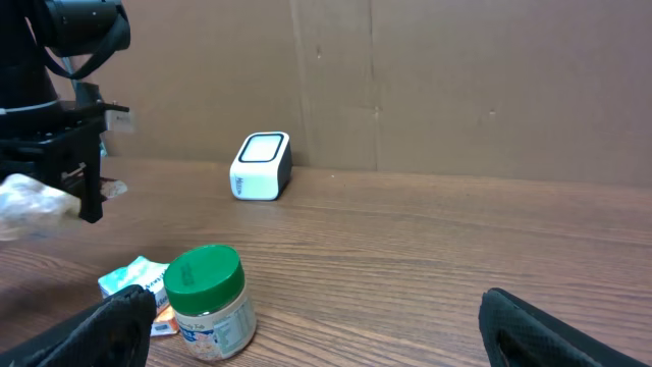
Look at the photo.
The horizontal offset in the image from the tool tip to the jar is 4 inches left.
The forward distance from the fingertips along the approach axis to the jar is 5 inches.
